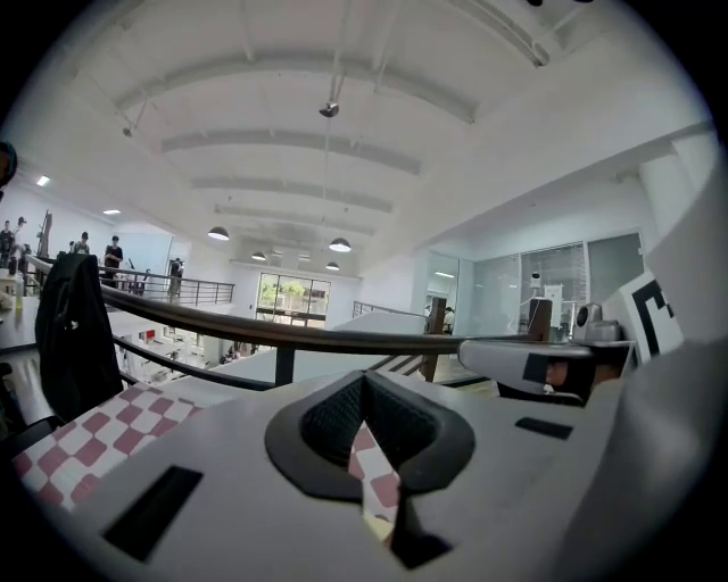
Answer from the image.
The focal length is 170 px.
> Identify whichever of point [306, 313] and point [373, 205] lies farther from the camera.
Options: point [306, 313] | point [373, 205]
point [306, 313]
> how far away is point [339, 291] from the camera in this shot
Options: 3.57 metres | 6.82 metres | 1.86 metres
6.82 metres
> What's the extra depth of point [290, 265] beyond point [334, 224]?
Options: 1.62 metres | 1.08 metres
1.08 metres
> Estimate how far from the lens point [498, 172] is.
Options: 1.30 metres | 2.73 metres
1.30 metres
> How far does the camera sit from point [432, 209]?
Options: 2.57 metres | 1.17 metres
2.57 metres
